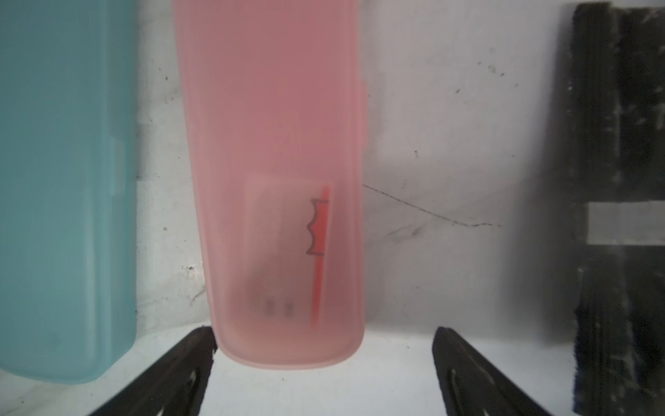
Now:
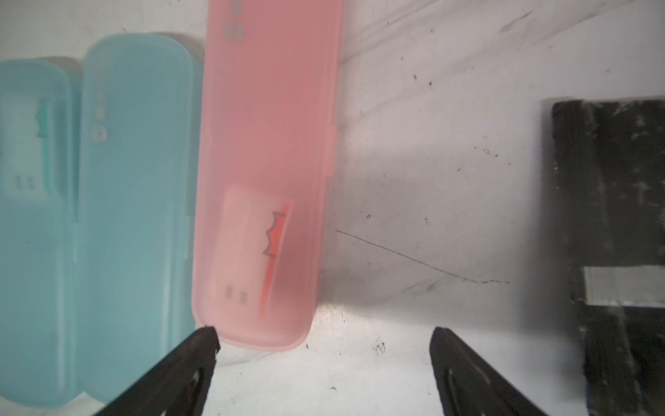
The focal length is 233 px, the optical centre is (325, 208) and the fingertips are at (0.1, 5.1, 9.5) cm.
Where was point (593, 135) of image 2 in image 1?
[615, 47]
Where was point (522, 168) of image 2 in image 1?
[529, 91]
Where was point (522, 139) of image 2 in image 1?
[534, 54]
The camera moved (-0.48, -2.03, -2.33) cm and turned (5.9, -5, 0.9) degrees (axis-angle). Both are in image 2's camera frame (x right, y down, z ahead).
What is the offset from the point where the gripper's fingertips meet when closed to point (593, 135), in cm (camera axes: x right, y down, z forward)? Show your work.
Same point in image 1: (615, 47)
Lens distortion: small
Corrected for the turn = (615, 47) rotated by (-5.9, 5, -0.9) degrees = (647, 59)
Shift in y = 59 − 135 = -76 px
Pixels from centre = 59 − 208 = -149 px
Depth = (focal length × move down − pixels from centre × move ahead) / shift = (233 × (-2.03) − (-149) × (-2.33)) / (-76) = (-472.99 − 347.17) / (-76) = -820.16 / (-76) = 10.8 cm
Right of the camera ≈ 12.5 cm
Down from the camera ≈ -3.2 cm
Offset = (right, down, depth) − fingertips = (12.5, -3.2, 10.8) − (0.1, 5.1, 9.5) = (12.4, -8.3, 1.3) cm
Would closing now pinch that exact spot? no
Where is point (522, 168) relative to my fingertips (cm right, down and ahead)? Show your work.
Same point in image 1: (529, 91)
Lens distortion: small
Corrected for the turn = (529, 91) rotated by (-5.9, 5, -0.9) degrees = (555, 108)
Shift in y = 108 − 168 = -60 px
Pixels from centre = 108 − 208 = -100 px
Depth = (focal length × move down − pixels from centre × move ahead) / shift = (233 × (-2.03) − (-100) × (-2.33)) / (-60) = (-472.99 − 233) / (-60) = -705.99 / (-60) = 11.8 cm
Right of the camera = (x − centre x) × depth / focal length = (522 − 325) × 11.8 / 233 = 10.0 cm
Down from the camera = (y − centre y) × depth / focal length = (168 − 208) × 11.8 / 233 = -2.0 cm
Offset = (right, down, depth) − fingertips = (10.0, -2.0, 11.8) − (0.1, 5.1, 9.5) = (9.9, -7.1, 2.3) cm
Would closing now pinch that exact spot? no
